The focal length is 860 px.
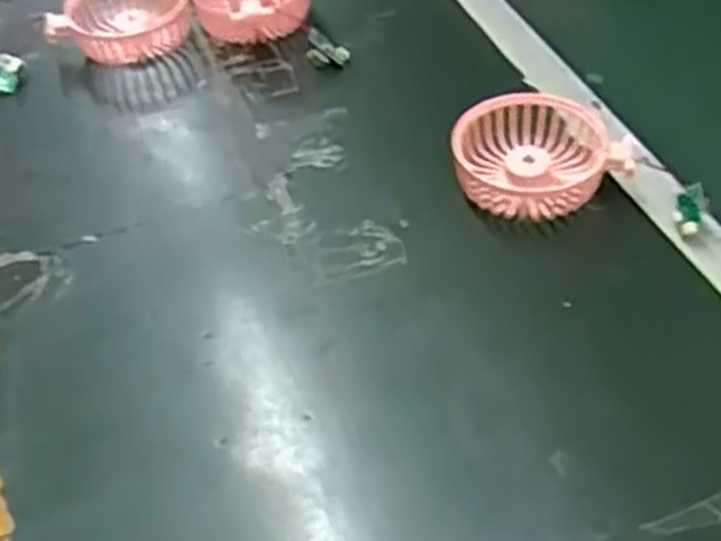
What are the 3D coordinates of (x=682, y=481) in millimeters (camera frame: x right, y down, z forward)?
(147, 96, 386)

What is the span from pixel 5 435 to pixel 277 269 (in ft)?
0.546

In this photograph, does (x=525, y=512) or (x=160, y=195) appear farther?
(x=160, y=195)

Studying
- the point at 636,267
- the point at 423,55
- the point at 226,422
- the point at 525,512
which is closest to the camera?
the point at 525,512

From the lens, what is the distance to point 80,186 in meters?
0.554

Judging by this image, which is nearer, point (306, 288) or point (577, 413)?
point (577, 413)

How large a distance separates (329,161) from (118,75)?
0.627 ft

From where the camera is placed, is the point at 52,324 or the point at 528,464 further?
the point at 52,324

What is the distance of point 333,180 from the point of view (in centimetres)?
54.7

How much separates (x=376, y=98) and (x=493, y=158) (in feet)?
0.343

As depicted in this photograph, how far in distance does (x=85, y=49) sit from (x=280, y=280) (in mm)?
266

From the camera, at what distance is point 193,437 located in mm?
428

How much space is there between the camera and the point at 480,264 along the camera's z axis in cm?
49.5

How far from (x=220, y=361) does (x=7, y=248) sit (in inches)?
6.27

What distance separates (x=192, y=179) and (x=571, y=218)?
24.0cm

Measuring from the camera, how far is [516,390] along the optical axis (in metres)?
0.423

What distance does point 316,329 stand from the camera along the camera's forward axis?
0.466 meters

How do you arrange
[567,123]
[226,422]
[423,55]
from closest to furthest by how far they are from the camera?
1. [226,422]
2. [567,123]
3. [423,55]

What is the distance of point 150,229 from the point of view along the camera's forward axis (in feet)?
1.705

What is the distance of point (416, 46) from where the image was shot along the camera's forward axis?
0.625 m

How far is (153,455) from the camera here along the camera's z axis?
1.395 ft

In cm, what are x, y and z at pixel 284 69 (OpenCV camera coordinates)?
(-5.5, -14.5, 62.2)

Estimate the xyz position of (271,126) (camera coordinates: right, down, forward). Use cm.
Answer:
(-6.0, -9.7, 58.0)
